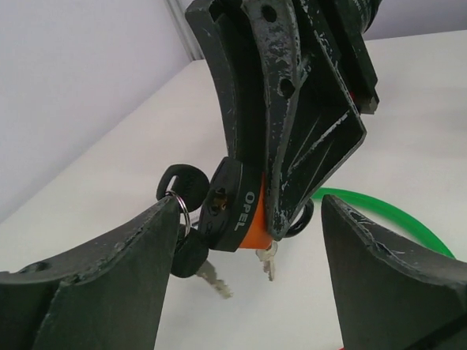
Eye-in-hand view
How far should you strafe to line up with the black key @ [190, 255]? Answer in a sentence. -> Laterally, the black key @ [190, 255] lies away from the gripper tips by 2.6 cm left.
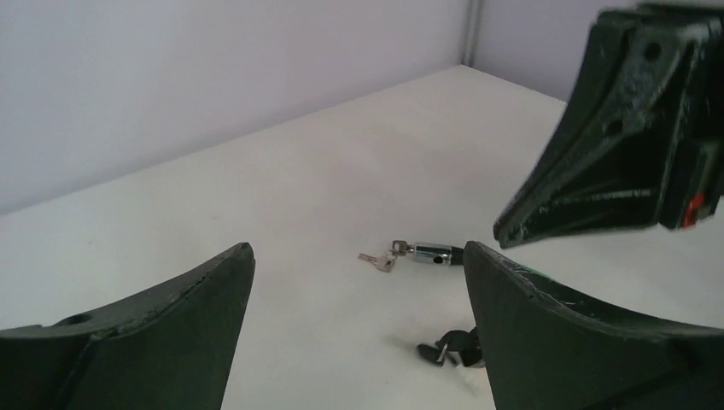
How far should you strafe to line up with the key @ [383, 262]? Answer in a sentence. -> Laterally, the key @ [383, 262] lies away from the gripper tips by 2.4 cm right.
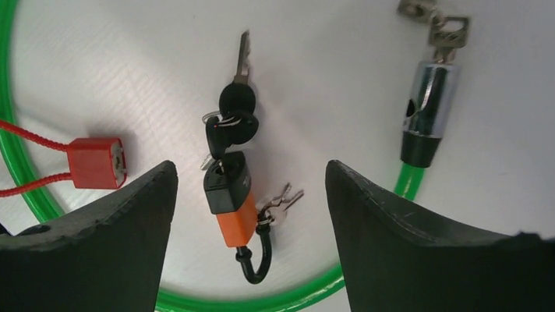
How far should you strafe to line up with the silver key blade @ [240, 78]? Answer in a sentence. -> Laterally, the silver key blade @ [240, 78] lies away from the gripper tips by 0.6 cm left.
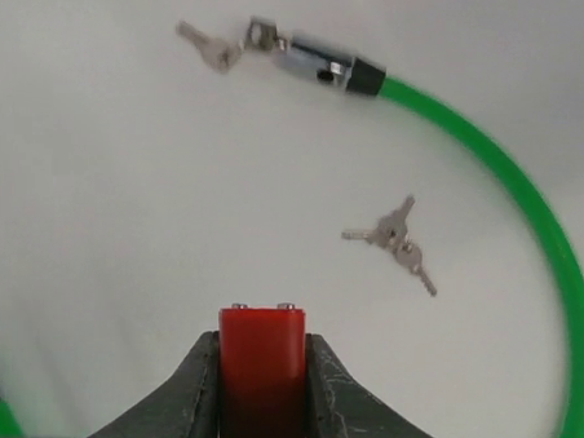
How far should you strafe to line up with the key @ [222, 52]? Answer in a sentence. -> Laterally, the key @ [222, 52] lies away from the gripper tips by 2.6 cm left.
